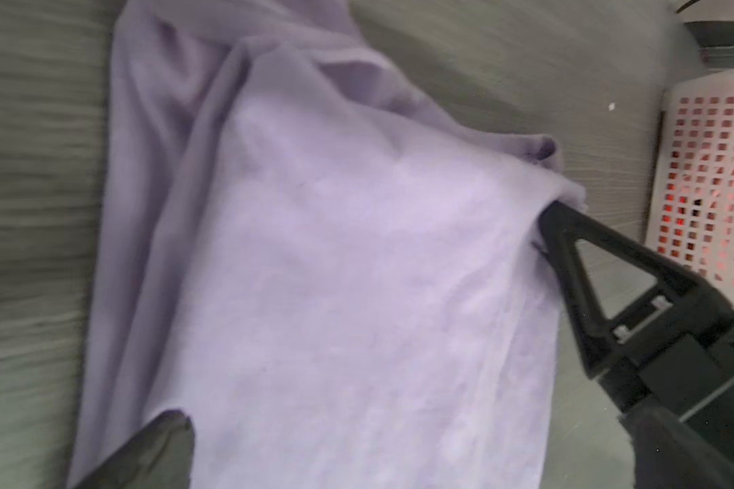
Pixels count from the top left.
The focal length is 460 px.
In the gripper's forward direction, the gap from the tips to the lavender cloth at column 326, row 301 measures fifty millimetres.
The left/right displacement of the lavender cloth at column 326, row 301 relative to the tool tip is twenty-four millimetres to the left.
